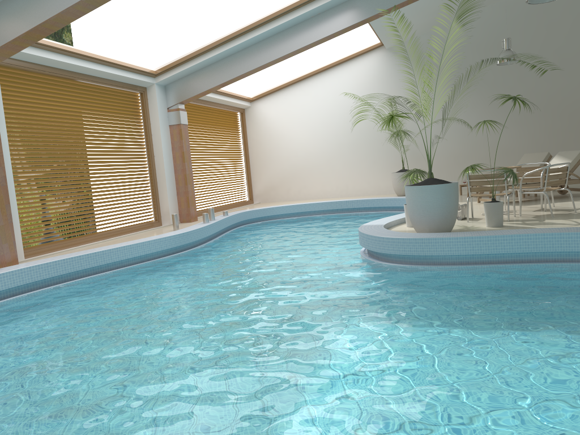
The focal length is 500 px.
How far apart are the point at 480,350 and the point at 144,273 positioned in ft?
16.2

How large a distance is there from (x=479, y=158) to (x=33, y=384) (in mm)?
12954

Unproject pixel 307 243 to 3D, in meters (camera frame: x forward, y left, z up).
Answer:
(8.28, -0.29, -0.43)

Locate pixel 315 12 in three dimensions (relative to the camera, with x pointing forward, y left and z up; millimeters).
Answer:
(9727, -488, 3965)

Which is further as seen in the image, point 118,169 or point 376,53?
point 376,53

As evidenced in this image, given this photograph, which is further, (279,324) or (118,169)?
(118,169)

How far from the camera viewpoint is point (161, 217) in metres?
11.1

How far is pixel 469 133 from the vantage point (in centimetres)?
1389

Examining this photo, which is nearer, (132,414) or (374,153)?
(132,414)

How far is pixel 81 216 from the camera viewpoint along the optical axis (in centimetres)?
905

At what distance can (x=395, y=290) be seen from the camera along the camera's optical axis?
483cm

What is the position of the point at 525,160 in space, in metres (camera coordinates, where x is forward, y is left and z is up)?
(11.61, -5.45, 1.33)

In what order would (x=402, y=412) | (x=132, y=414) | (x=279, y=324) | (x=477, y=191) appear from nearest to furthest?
1. (x=402, y=412)
2. (x=132, y=414)
3. (x=279, y=324)
4. (x=477, y=191)

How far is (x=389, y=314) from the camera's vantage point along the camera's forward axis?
408 cm

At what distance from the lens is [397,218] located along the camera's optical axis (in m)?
7.83

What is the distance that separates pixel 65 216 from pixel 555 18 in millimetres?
12596

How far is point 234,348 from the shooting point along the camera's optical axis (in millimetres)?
3610

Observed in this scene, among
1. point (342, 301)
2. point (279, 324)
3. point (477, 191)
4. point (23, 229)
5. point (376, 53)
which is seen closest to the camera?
point (279, 324)

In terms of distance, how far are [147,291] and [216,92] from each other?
869 cm

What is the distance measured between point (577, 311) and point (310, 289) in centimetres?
240

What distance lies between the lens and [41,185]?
8.28 meters

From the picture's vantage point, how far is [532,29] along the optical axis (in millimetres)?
13119

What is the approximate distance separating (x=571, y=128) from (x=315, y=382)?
12889mm
